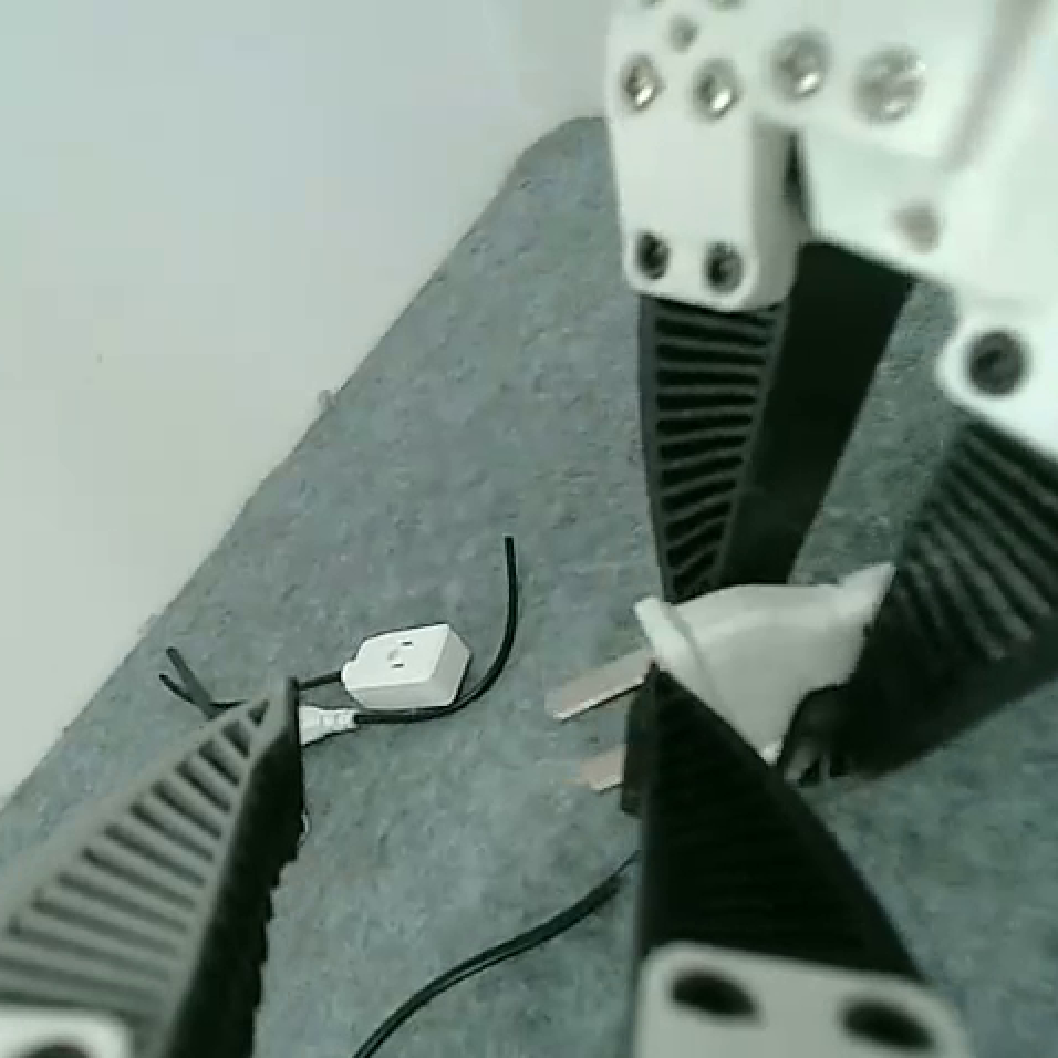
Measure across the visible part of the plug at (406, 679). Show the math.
Actual size ≈ 3.2 cm
Endpoints: (404, 631), (408, 706)
Size in pixels = √((408 − 404)² + (706 − 631)²) = 75 px
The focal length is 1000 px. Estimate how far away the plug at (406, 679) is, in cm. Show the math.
Distance = focal length × actual size / size in pixels = 1000 × 3.2 / 75 = 42.7 cm
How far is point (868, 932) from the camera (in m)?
0.08
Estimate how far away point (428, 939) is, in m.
0.34
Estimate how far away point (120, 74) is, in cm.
55.3
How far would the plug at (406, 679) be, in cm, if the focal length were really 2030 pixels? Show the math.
Distance = focal length × actual size / size in pixels = 2030 × 3.2 / 75 = 86.6 cm
